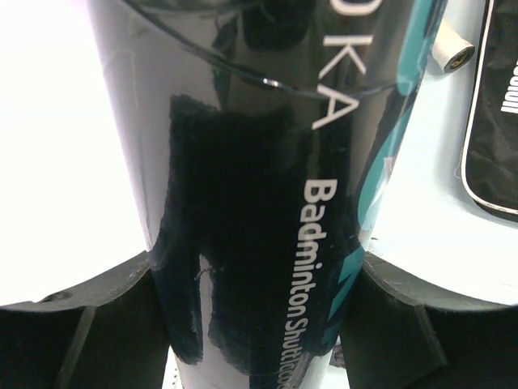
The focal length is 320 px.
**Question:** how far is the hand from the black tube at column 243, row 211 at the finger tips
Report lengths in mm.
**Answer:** 88

